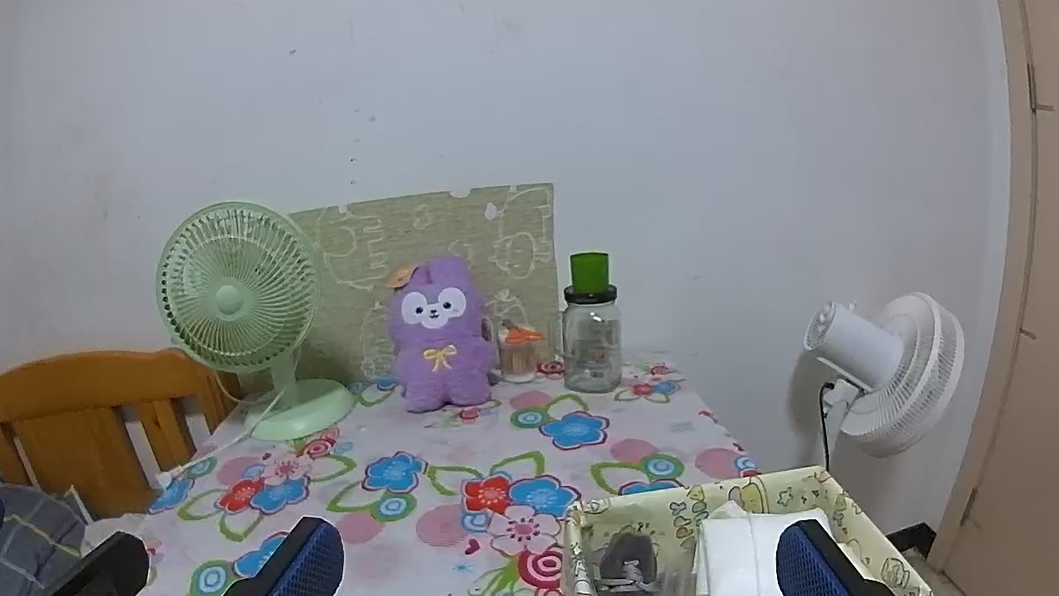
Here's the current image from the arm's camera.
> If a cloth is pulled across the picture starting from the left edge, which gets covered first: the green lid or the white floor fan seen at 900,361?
the green lid
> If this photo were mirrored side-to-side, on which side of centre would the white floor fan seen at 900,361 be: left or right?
left
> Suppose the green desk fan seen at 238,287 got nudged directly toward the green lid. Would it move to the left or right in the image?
right
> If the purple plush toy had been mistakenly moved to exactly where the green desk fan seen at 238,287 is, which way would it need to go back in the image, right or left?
right
